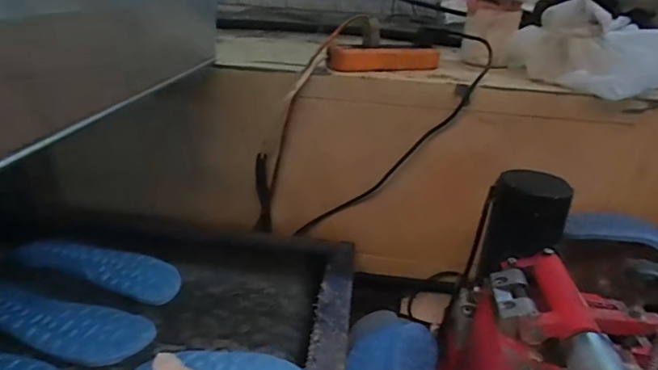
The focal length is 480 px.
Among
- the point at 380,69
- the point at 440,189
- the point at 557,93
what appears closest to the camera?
the point at 557,93

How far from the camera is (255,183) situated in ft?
2.445

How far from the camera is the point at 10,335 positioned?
0.550 m

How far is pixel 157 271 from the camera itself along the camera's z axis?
67.2 cm

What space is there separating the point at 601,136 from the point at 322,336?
19.06 inches

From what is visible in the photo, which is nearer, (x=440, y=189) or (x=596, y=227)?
(x=596, y=227)

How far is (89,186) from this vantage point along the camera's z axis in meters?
0.772

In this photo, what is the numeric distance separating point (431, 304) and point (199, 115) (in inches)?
18.70

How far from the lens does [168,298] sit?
0.632 meters

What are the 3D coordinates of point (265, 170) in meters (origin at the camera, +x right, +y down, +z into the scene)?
(-0.098, -0.022, 0.737)

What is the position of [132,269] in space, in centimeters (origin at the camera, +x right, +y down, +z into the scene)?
(-27.6, 11.9, 67.2)

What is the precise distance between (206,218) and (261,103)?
213 mm

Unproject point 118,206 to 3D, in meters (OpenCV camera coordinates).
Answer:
(-0.341, 0.035, 0.772)

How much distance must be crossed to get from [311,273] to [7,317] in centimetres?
38.4

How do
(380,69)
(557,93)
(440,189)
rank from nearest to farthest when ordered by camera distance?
(557,93)
(380,69)
(440,189)

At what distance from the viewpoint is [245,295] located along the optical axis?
65.2 cm

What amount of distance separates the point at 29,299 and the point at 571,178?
781 millimetres

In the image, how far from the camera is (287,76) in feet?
2.232

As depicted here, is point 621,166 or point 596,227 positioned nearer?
point 596,227

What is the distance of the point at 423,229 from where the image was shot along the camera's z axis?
821 millimetres

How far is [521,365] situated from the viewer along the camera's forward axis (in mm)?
427

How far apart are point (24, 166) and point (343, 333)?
563mm
